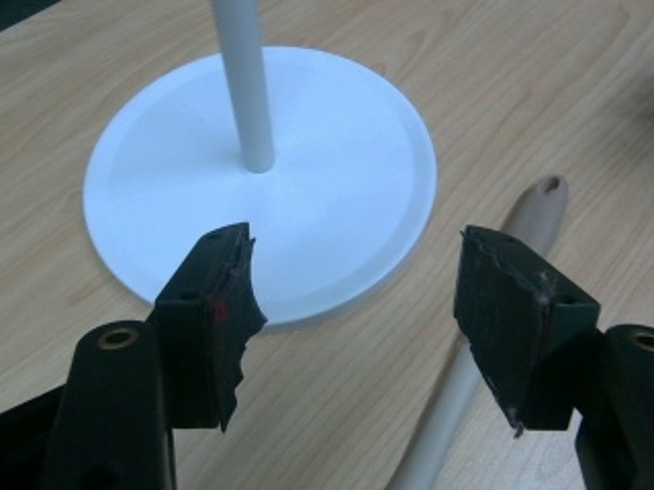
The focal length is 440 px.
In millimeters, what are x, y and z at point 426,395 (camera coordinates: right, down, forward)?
(46, 70, 208)

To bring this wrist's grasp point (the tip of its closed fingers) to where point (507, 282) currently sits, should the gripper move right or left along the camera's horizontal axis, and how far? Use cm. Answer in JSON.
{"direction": "right", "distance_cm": 2.7}

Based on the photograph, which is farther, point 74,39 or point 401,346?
point 74,39

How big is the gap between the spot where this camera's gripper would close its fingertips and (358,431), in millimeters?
117

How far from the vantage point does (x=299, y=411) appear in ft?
0.67

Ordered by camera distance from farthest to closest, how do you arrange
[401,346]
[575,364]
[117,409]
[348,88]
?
[348,88] > [401,346] > [575,364] > [117,409]

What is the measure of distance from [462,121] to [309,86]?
0.340 feet

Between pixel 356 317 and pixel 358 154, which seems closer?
pixel 356 317

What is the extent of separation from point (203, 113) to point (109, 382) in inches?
9.94

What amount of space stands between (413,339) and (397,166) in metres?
0.10

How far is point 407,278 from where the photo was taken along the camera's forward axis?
23.7 cm

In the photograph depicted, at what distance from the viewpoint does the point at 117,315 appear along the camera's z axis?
0.23 m

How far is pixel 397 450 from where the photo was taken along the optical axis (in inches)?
7.74

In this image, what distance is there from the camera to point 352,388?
0.21m

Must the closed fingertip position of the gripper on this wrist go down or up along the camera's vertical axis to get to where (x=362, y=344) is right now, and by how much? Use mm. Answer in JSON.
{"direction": "down", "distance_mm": 43}

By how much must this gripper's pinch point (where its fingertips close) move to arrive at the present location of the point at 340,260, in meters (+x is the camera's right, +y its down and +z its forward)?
(0.000, 0.001, 0.118)

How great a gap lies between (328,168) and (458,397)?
0.465 ft

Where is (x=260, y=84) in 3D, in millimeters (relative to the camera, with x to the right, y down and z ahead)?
(-32, -78, 212)

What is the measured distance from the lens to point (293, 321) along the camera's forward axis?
0.703 ft

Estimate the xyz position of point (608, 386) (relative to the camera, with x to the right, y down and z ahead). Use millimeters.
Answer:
(43, 22, 68)

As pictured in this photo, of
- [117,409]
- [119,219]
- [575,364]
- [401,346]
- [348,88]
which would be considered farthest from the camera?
[348,88]

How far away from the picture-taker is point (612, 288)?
234 millimetres

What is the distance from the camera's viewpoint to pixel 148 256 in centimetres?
23.2

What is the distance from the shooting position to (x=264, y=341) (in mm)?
220

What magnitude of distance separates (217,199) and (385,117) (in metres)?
0.12

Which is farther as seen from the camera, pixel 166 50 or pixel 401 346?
pixel 166 50

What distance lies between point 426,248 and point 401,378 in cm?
7.3
